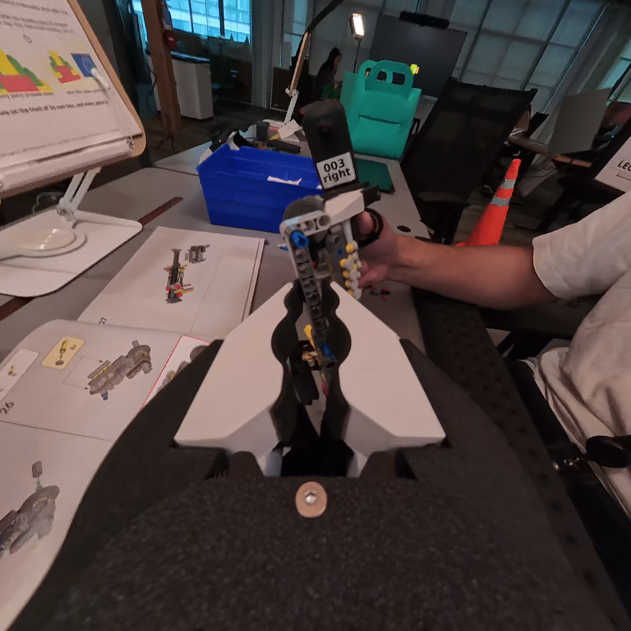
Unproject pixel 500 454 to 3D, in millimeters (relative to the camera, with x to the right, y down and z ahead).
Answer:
(43, 32, 61)

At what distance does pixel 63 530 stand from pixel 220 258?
14.10 inches

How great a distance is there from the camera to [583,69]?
4.731 metres

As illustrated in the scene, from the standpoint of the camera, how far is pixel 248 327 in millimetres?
102

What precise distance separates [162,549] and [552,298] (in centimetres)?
50.0

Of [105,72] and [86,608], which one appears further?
[105,72]

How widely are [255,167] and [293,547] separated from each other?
0.721 meters

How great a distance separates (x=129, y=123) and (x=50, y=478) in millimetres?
470

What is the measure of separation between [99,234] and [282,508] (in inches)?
21.88

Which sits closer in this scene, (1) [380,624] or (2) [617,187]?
(1) [380,624]

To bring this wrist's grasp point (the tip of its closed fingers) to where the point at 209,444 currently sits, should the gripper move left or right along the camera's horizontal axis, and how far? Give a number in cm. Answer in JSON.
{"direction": "left", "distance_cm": 2.5}

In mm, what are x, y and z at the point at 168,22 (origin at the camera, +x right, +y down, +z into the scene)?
(-1736, -3466, 3132)

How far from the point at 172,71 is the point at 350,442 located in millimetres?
4955

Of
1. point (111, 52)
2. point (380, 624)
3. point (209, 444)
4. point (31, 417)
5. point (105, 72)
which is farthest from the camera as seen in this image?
point (111, 52)

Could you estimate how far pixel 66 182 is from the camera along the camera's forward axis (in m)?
1.738

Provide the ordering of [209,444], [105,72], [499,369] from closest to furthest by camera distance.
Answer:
[209,444], [499,369], [105,72]

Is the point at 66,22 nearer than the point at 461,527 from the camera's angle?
No

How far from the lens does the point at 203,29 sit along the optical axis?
4.995 m

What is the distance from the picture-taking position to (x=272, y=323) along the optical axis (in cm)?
10.3

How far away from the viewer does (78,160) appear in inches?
12.54

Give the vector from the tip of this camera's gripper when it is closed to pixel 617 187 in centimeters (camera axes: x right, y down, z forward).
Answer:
(63.9, -25.6, 40.8)

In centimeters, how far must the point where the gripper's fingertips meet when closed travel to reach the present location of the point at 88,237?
47.8

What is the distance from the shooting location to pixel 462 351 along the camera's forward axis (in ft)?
1.121

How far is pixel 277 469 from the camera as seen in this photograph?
0.213 m

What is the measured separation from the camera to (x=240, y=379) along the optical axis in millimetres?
80

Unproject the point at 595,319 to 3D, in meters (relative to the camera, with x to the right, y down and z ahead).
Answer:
(0.341, 0.005, 0.322)

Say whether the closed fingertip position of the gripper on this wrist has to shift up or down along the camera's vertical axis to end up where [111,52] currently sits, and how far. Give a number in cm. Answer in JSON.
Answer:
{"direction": "up", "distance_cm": 361.7}
